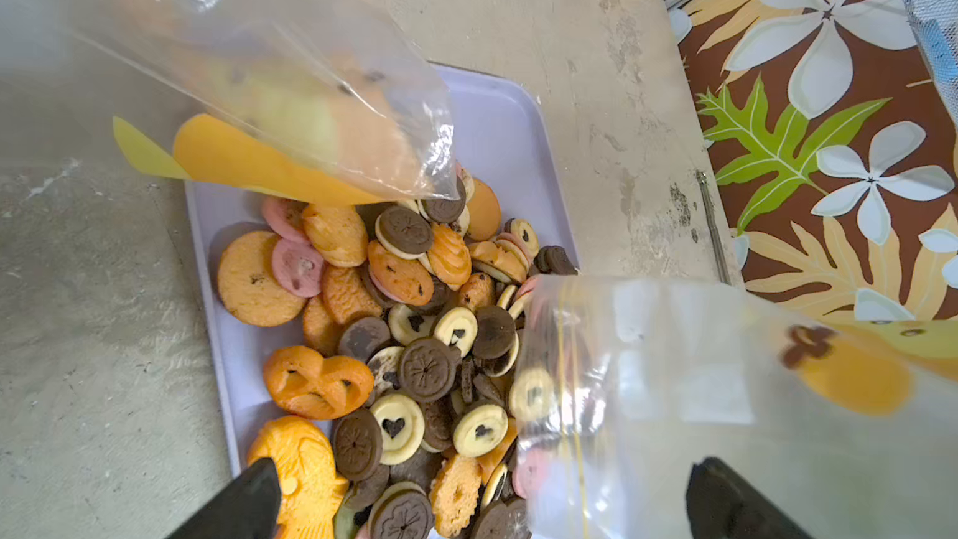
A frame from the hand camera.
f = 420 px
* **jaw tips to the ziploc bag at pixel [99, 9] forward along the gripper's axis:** 6 cm
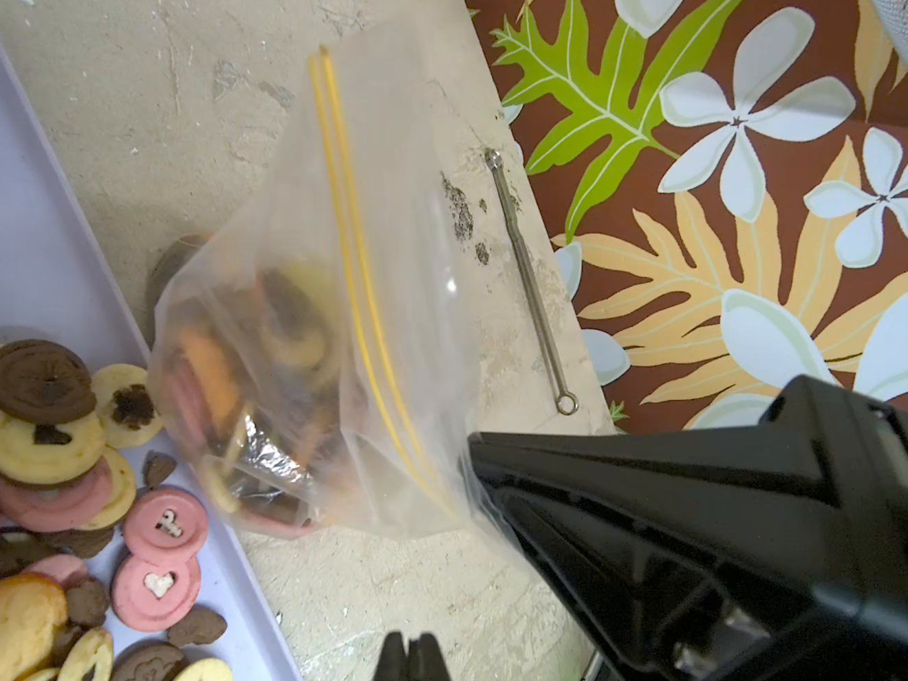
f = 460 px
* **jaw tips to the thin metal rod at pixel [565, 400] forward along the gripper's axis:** 33 cm
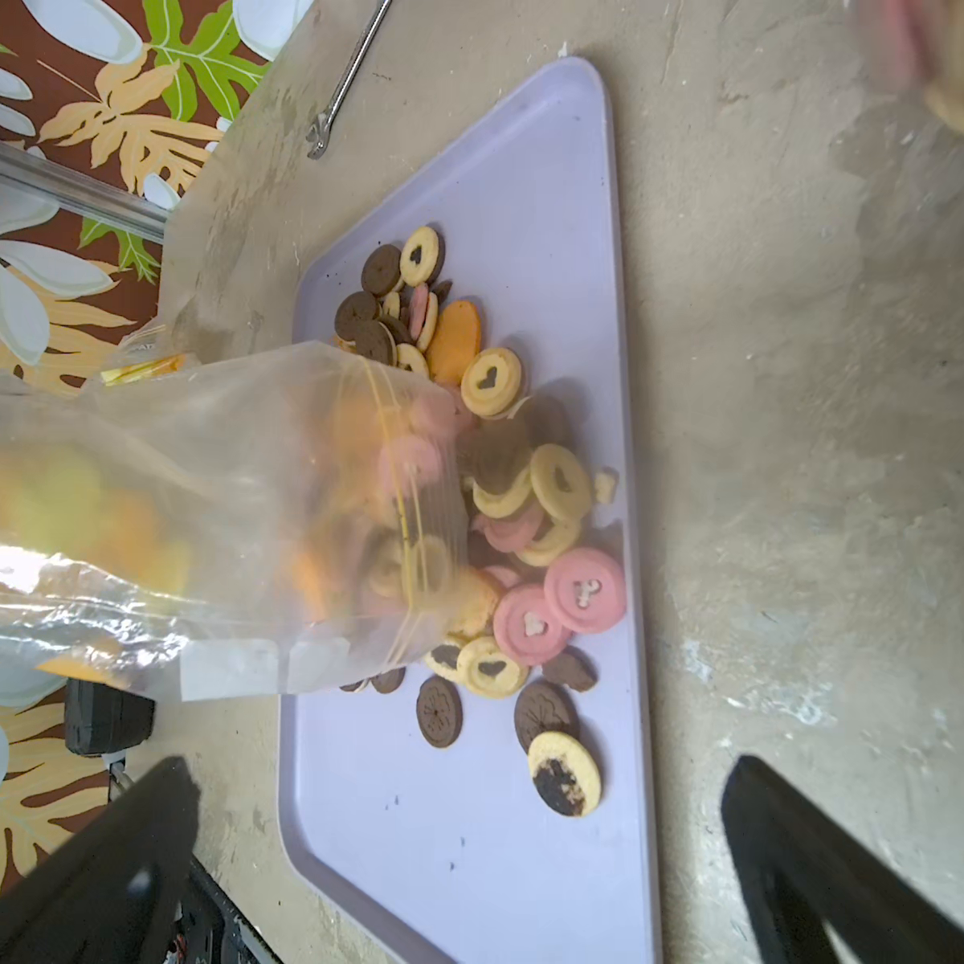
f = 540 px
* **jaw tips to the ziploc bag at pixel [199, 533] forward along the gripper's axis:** 9 cm
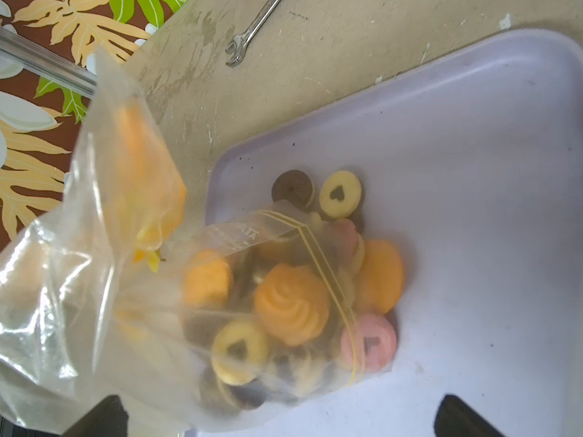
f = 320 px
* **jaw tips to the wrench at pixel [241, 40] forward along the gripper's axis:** 32 cm
